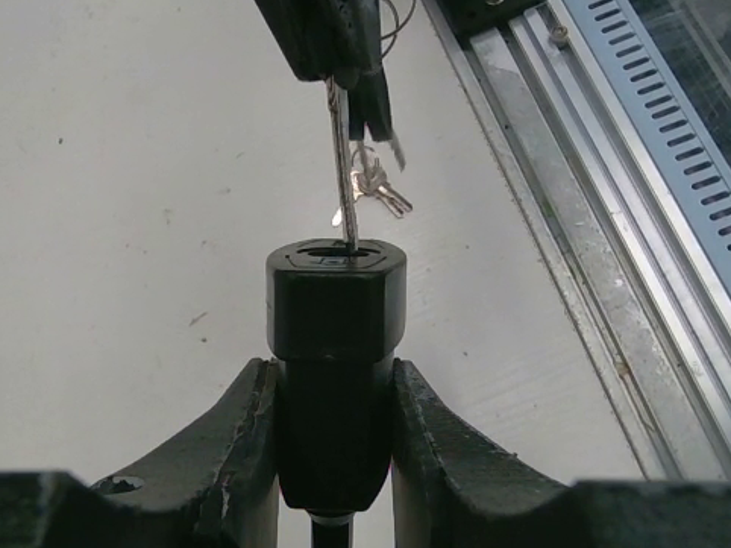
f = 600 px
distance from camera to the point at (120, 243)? About 446 millimetres.
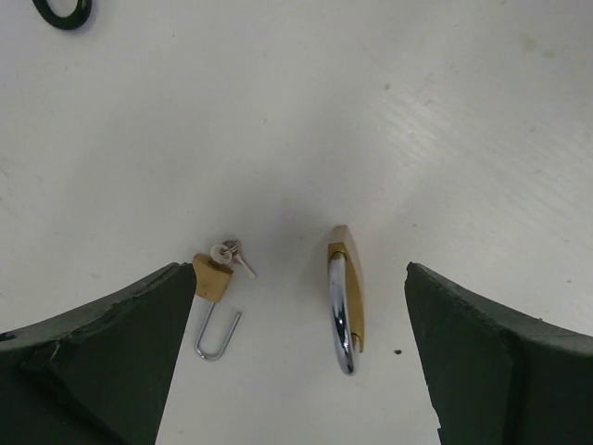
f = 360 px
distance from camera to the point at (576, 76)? About 206 millimetres.
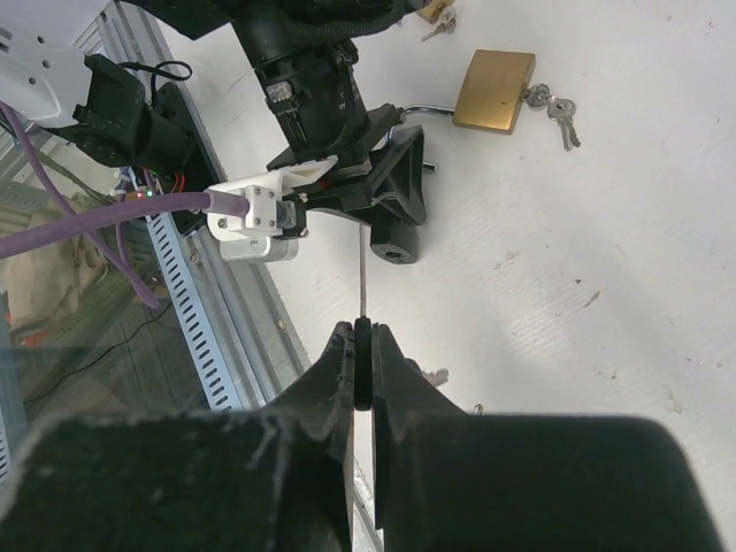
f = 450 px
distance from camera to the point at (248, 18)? About 235 millimetres.
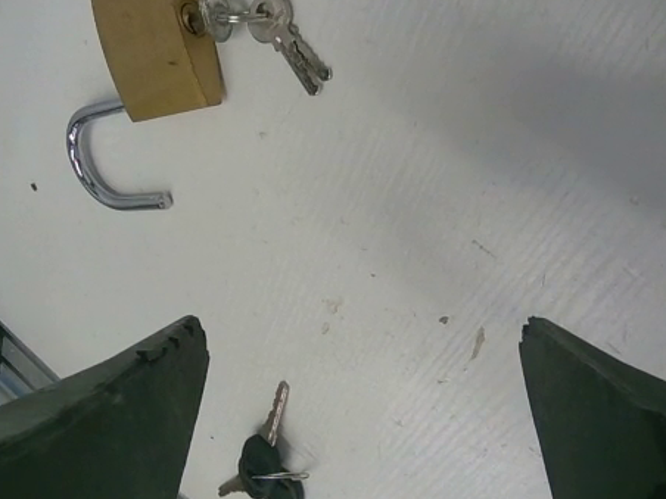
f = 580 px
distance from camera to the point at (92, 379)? About 102 millimetres.
